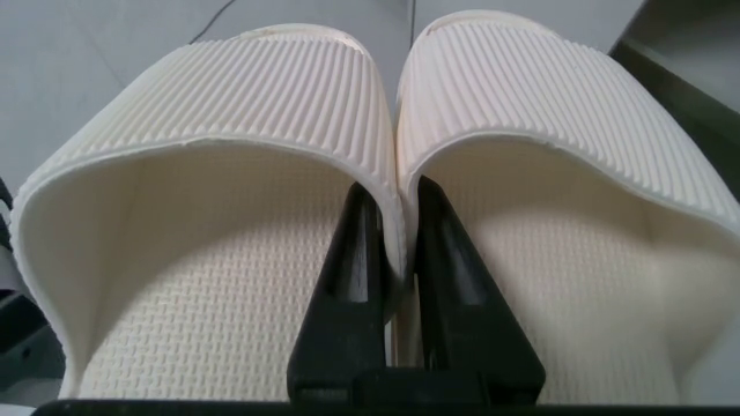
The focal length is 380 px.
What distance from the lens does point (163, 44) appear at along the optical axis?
92.3 centimetres

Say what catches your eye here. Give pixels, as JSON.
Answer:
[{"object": "white slippers", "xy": [398, 150]}]
